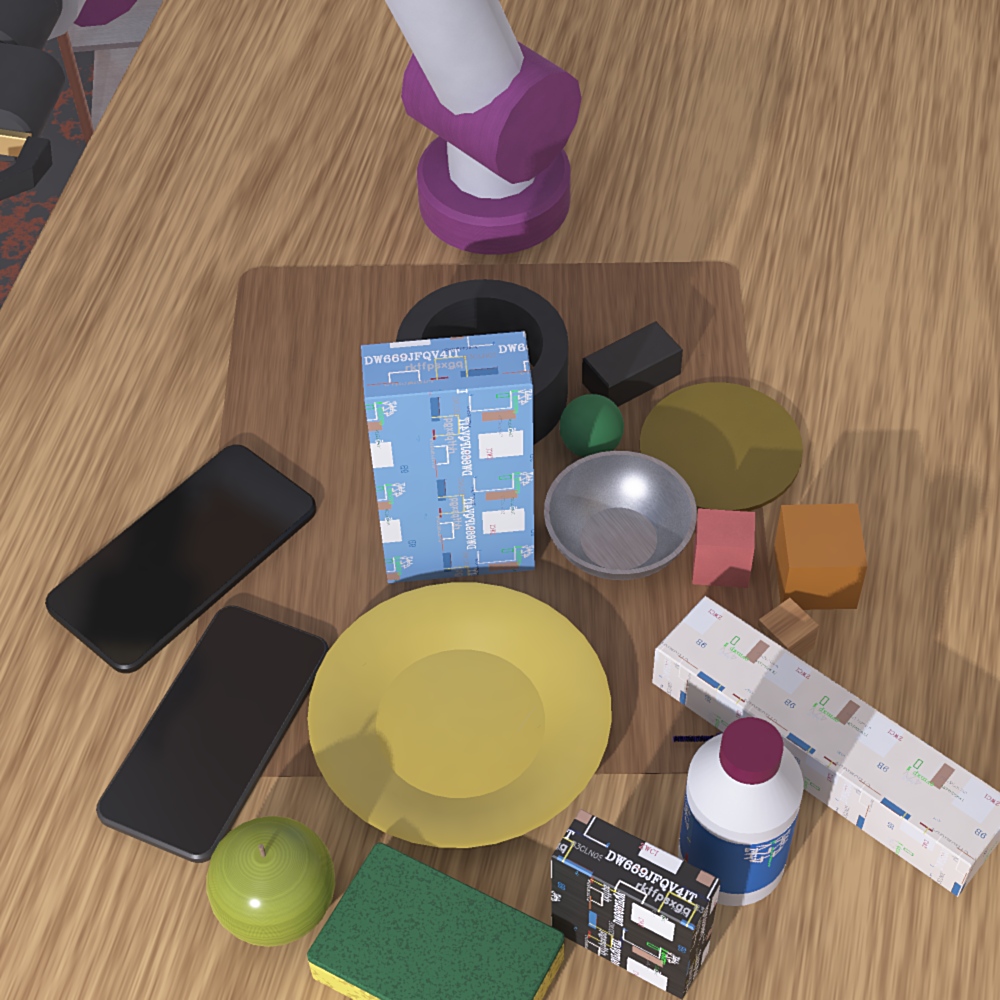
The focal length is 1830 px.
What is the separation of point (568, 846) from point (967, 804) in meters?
0.220

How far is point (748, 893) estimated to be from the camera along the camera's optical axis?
0.949 meters

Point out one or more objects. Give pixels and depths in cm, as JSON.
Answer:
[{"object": "phone", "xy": [180, 558], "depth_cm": 108.9}, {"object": "sponge", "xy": [430, 938], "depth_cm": 92.3}]

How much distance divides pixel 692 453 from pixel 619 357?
0.077 m

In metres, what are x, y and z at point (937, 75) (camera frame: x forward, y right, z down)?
(1.342, 0.322, -0.312)

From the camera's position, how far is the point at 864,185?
4.186 feet

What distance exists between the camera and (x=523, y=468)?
1006 millimetres

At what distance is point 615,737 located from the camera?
3.347 feet

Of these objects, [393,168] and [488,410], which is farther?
[393,168]

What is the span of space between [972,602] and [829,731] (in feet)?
0.496

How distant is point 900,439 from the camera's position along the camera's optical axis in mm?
1142

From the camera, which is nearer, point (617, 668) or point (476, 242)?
point (617, 668)

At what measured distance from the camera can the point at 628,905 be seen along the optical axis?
878mm

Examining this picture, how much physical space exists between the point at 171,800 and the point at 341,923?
129 mm

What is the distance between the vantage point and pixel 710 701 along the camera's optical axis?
39.61 inches

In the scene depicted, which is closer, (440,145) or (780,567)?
(780,567)

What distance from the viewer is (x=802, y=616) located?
103.6 cm

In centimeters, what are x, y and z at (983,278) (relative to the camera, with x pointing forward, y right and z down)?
(122.1, 32.3, -14.8)
